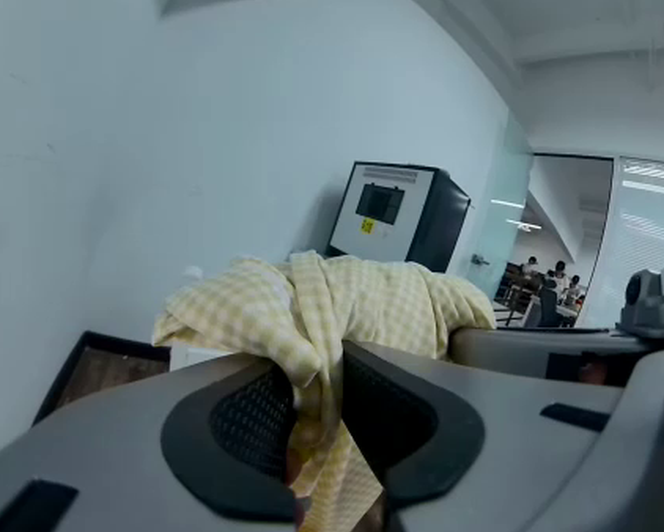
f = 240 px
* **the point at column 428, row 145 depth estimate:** 134.2 centimeters
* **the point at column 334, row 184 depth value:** 115.2 centimeters
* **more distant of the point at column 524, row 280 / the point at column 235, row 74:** the point at column 524, row 280
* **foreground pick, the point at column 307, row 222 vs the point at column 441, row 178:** the point at column 441, row 178
